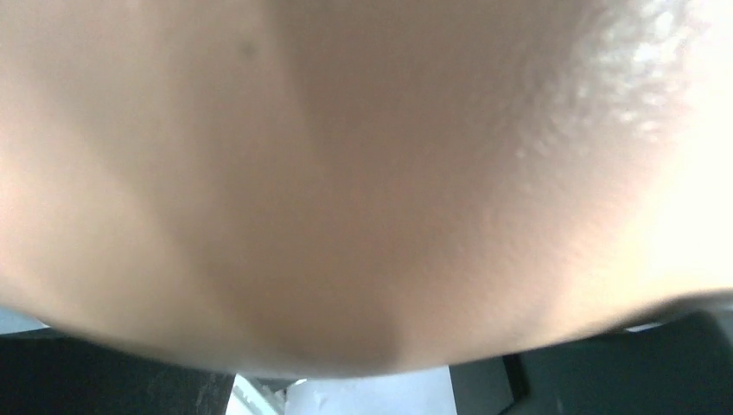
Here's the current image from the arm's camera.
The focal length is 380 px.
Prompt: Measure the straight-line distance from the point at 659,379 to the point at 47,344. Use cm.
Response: From the point at 659,379 to the point at 47,344 it is 7.2 centimeters.

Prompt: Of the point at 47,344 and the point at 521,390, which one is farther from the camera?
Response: Of the point at 521,390 and the point at 47,344, the more remote from the camera is the point at 521,390.

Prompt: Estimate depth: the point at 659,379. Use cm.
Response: The depth of the point at 659,379 is 4.0 centimeters.

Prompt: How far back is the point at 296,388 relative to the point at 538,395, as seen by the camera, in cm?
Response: From the viewpoint, the point at 296,388 is farther than the point at 538,395 by approximately 30.2 centimeters.

